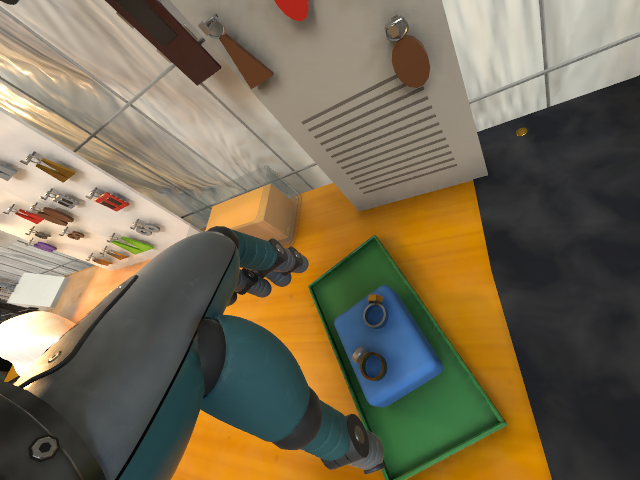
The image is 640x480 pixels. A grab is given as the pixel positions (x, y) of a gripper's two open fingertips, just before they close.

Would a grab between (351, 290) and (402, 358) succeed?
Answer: No

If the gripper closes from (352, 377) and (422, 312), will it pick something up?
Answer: Yes

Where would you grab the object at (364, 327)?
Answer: [[347, 368], [426, 315]]

